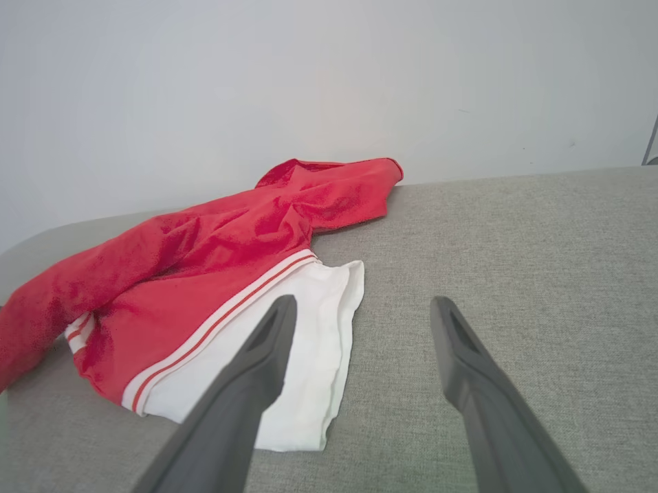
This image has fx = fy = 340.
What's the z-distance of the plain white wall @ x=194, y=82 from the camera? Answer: 499 millimetres
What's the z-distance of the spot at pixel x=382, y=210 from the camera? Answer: 316 millimetres
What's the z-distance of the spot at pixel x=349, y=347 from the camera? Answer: 213 millimetres
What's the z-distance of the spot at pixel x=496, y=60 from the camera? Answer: 402 millimetres
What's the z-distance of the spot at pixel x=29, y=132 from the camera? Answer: 616 millimetres
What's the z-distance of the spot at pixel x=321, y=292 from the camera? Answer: 251 millimetres
